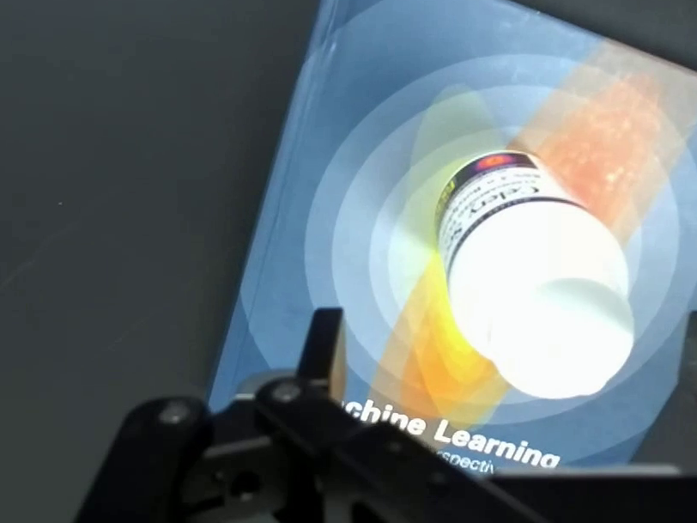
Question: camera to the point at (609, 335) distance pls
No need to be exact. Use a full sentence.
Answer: The point at (609, 335) appears at a camera distance of 0.17 m.

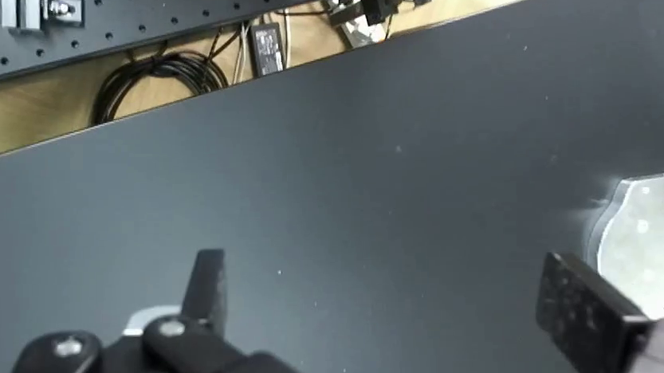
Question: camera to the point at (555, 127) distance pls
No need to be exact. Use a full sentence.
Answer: The point at (555, 127) appears at a camera distance of 0.74 m.

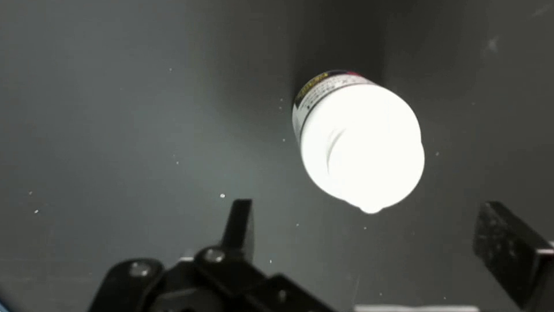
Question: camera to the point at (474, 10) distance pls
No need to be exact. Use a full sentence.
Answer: The point at (474, 10) appears at a camera distance of 0.25 m.

